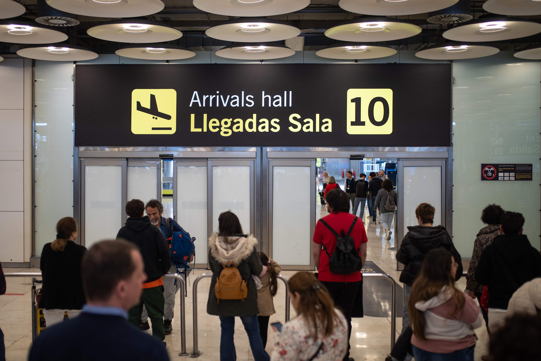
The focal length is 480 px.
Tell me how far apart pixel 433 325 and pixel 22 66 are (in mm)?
9435

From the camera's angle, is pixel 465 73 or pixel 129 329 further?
pixel 465 73

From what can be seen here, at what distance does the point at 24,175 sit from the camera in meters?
9.60

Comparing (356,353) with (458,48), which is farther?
(458,48)

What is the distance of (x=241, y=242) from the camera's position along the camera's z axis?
167 inches

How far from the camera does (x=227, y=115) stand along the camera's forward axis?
9558 millimetres

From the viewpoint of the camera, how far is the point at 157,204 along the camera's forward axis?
5.89 metres

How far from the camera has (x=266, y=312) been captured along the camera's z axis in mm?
4622

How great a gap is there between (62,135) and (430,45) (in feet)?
23.9

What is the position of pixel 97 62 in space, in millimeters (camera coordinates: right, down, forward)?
(-3502, -2382, 9647)

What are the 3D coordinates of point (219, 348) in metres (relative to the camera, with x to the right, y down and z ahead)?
(-0.53, 1.75, 4.98)

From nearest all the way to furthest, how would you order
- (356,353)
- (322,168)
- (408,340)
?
(408,340)
(356,353)
(322,168)

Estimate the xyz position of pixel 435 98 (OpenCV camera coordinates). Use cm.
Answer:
(322, -160, 952)

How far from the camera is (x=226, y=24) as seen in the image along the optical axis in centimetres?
675

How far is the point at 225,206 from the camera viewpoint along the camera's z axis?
32.2 ft

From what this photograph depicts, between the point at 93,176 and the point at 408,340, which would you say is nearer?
the point at 408,340

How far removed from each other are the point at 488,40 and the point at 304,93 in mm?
3407

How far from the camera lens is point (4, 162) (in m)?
9.59

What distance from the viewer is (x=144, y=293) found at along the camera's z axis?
4965mm

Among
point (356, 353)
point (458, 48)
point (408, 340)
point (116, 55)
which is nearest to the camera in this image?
point (408, 340)

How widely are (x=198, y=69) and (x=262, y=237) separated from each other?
11.8ft

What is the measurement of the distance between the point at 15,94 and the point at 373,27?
23.4 ft

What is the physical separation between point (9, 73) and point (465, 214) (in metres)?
9.54
